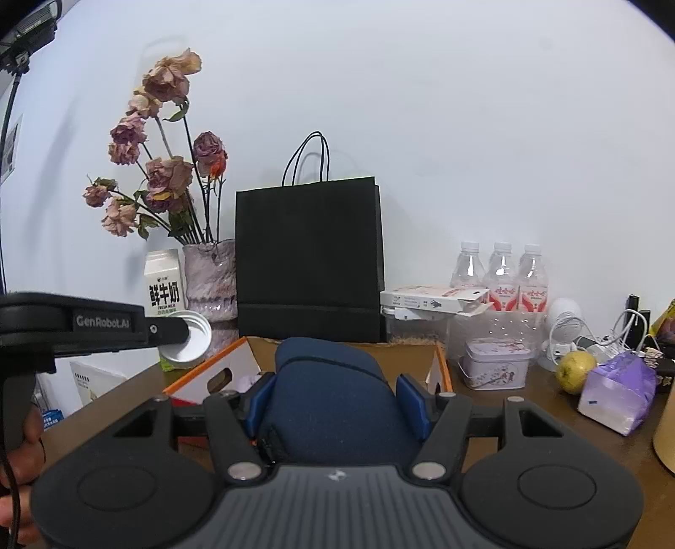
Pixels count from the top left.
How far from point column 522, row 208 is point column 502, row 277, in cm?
14.0 cm
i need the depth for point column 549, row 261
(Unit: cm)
50.0 cm
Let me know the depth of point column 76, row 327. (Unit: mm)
101 mm
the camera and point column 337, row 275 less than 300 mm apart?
no
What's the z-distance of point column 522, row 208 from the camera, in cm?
49.4 cm
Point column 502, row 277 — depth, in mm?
507 mm
